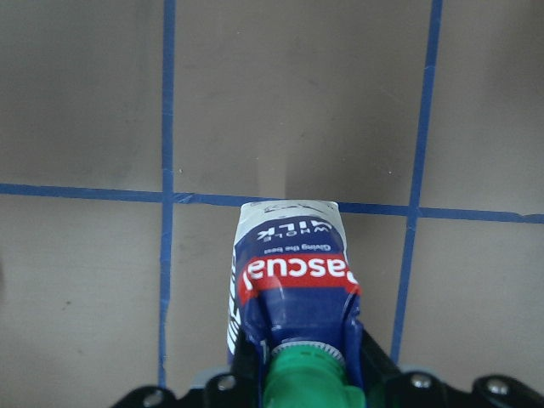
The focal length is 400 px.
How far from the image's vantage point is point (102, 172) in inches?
14.24

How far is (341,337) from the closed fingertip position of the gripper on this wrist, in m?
0.021

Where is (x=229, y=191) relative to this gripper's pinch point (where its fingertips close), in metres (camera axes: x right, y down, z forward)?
(-0.053, -0.069, 0.210)

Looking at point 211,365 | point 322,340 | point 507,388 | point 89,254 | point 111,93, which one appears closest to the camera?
point 507,388

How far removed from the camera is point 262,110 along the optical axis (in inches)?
14.13

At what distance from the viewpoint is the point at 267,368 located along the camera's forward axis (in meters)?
0.142

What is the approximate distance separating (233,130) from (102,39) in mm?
136

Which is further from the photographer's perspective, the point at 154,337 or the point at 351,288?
the point at 154,337

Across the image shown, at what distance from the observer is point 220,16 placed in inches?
13.49

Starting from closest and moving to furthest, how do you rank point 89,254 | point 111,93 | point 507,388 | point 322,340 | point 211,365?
point 507,388 → point 322,340 → point 111,93 → point 89,254 → point 211,365

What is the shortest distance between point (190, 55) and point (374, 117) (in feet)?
0.572

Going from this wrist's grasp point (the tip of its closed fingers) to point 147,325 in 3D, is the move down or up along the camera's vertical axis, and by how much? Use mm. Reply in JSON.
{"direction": "down", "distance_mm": 62}

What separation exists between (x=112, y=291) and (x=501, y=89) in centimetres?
41.4

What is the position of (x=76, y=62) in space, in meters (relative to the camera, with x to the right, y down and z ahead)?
(-0.172, -0.123, 0.344)

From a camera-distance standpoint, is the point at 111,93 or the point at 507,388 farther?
the point at 111,93

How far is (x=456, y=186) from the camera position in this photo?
38.1cm

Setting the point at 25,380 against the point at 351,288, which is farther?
the point at 25,380

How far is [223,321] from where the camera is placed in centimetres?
39.4

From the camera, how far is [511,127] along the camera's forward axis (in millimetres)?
373

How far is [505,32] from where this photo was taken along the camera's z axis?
1.172ft

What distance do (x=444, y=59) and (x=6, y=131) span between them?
39.9 centimetres

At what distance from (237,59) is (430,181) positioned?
213mm

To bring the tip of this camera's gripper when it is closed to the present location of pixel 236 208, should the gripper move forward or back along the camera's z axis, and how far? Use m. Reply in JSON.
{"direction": "forward", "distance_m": 0.214}

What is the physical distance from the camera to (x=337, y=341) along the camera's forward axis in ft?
0.475

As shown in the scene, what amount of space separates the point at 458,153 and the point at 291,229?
261mm

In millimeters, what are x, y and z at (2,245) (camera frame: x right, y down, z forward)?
(-254, 39, 369)

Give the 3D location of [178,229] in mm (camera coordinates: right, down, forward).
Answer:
(-91, 25, 375)
